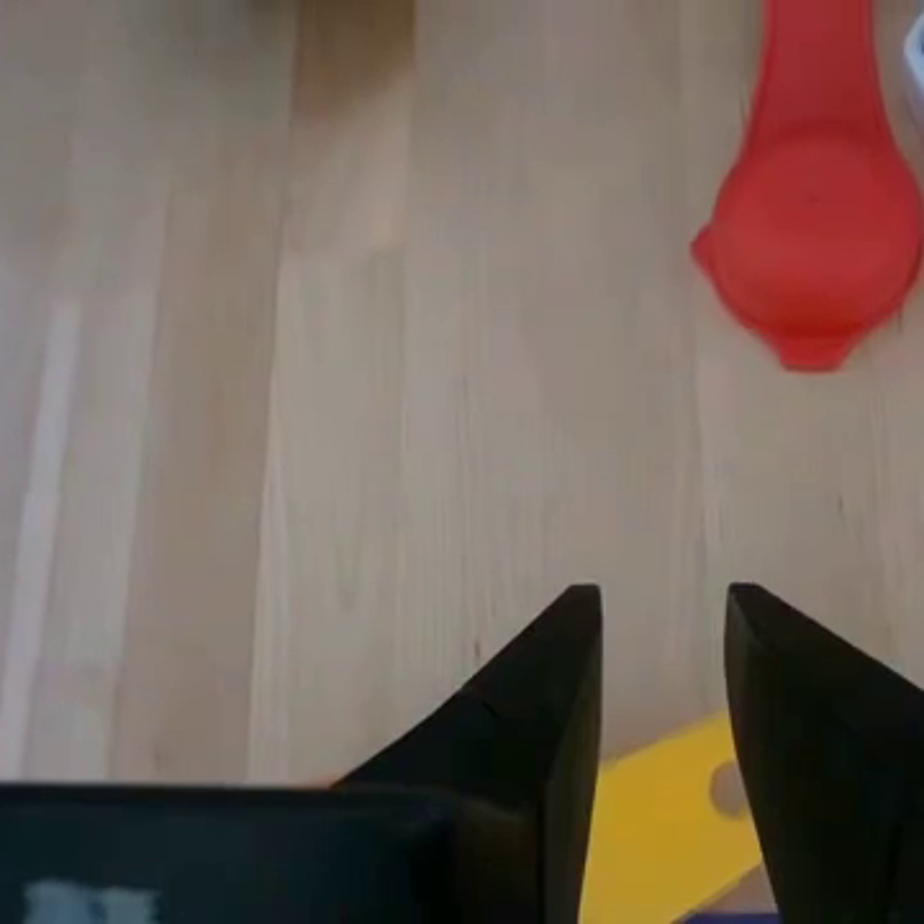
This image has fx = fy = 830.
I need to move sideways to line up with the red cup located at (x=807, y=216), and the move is 1.9 inches to the right.
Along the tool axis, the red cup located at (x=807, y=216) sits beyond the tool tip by 5.2 inches.
